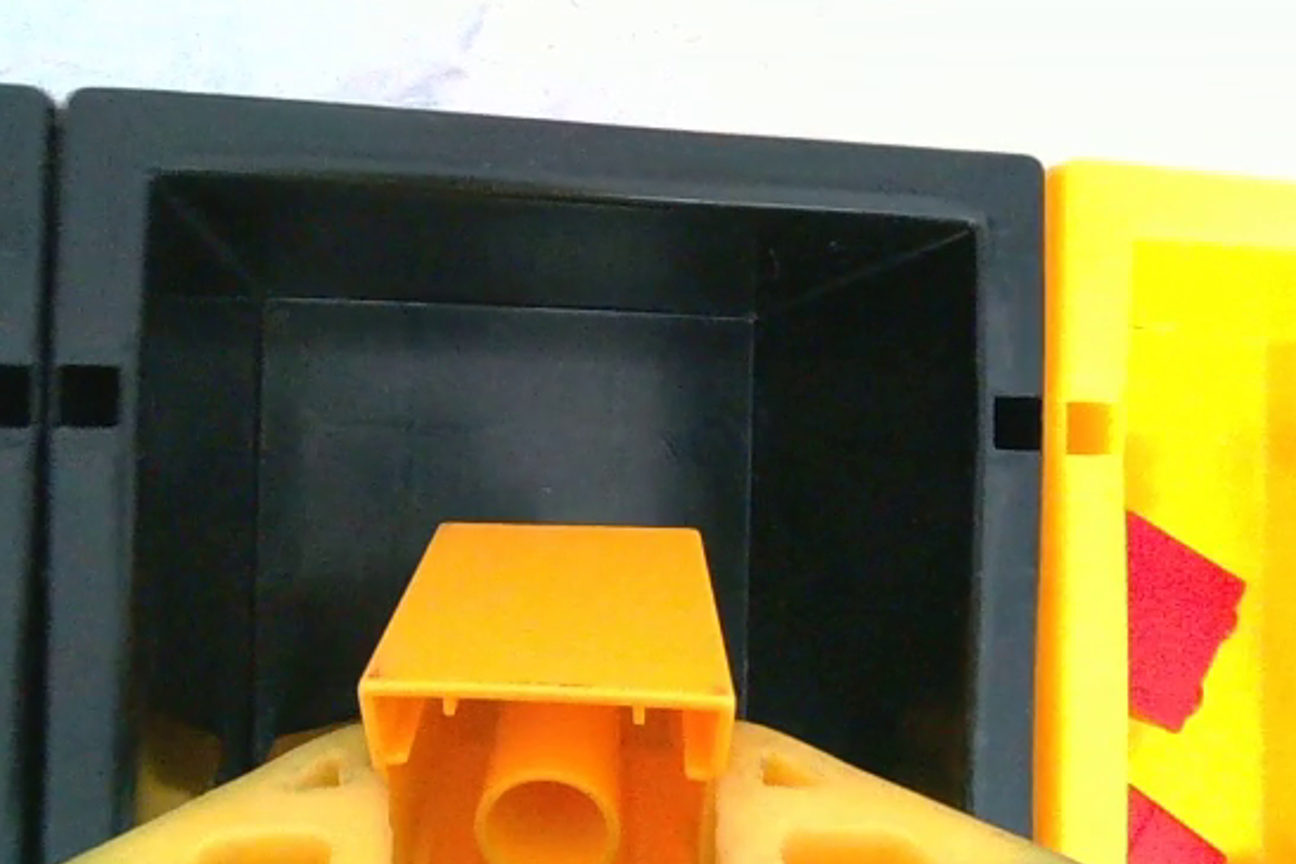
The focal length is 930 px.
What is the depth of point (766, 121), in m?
0.196
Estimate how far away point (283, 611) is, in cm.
17.7
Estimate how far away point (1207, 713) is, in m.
0.201
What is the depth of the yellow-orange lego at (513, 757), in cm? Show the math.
Physical size ≈ 2.8 cm
Endpoints: (371, 754), (724, 763)
Size in pixels = sqrt((724 - 371)^2 + (763 - 754)^2) = 353 px
Depth = focal length * physical size / size in pixels = 930 * 2.8 / 353 = 7.4 cm
